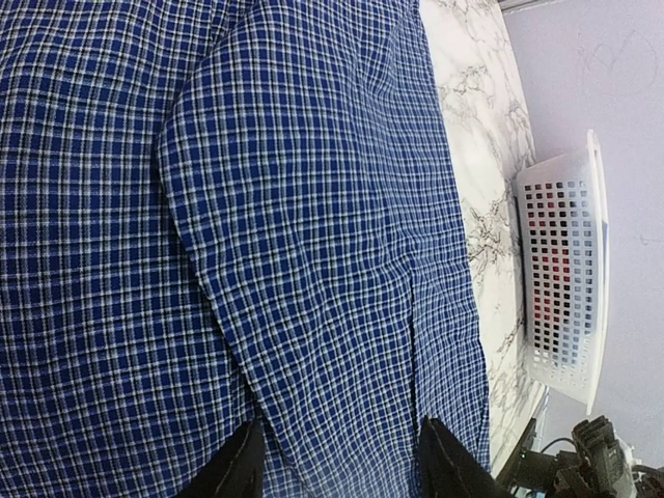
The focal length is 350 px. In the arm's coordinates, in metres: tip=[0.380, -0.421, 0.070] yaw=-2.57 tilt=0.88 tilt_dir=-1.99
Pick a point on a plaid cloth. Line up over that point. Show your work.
Plaid cloth: pixel (233, 246)
Spot straight below the gripper: (258, 396)
Offset right in the image ≈ -0.010 m
Offset up in the image ≈ 0.057 m
Image right, in the arm's axes = (cos(yaw), sin(yaw)) = (cos(-2.57), sin(-2.57)) = (-0.841, -0.541)
Image up, in the arm's axes = (-sin(yaw), cos(yaw)) = (0.541, -0.841)
Move = offset right × image right + offset up × image up = -0.010 × (-0.841, -0.541) + 0.057 × (0.541, -0.841) = (0.039, -0.043) m
Goal = tip + move = (0.380, -0.421) + (0.039, -0.043) = (0.419, -0.464) m
Length of the move = √(0.039² + (-0.043)²) = 0.058 m
Lined up before the move (within 0.02 m)? 0.058 ≥ 0.02, so no
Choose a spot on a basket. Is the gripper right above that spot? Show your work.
Basket: pixel (561, 192)
Spot straight below the gripper: (258, 396)
Offset right in the image ≈ 0.326 m
Offset up in the image ≈ 0.119 m
Image right, in the arm's axes = (cos(yaw), sin(yaw)) = (cos(-2.57), sin(-2.57)) = (-0.841, -0.541)
Image up, in the arm's axes = (-sin(yaw), cos(yaw)) = (0.541, -0.841)
Move = offset right × image right + offset up × image up = 0.326 × (-0.841, -0.541) + 0.119 × (0.541, -0.841) = (-0.210, -0.276) m
Goal = tip + move = (0.380, -0.421) + (-0.210, -0.276) = (0.170, -0.697) m
Length of the move = √((-0.210)² + (-0.276)²) = 0.347 m
Lined up (within 0.02 m)? 0.347 ≥ 0.02, so no
